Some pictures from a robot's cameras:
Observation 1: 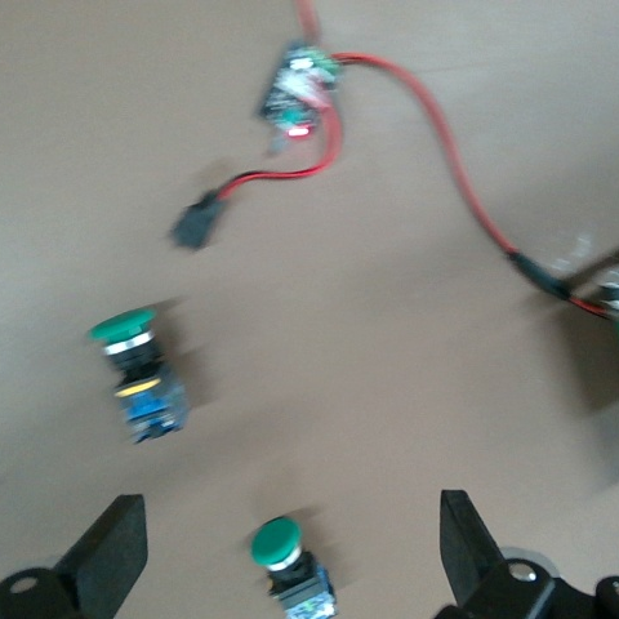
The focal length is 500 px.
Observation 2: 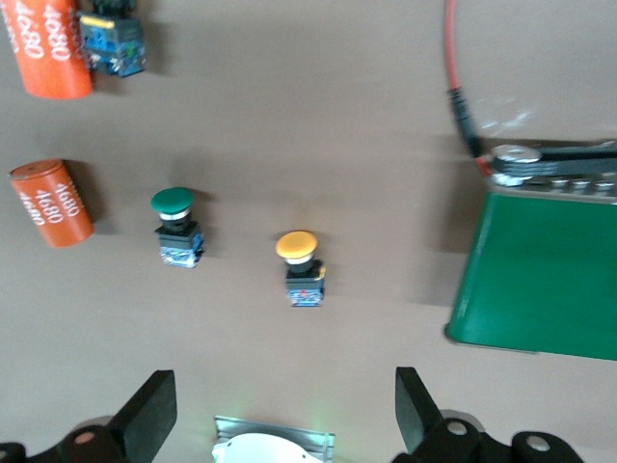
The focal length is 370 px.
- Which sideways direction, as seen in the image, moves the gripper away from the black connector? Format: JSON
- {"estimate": "left"}
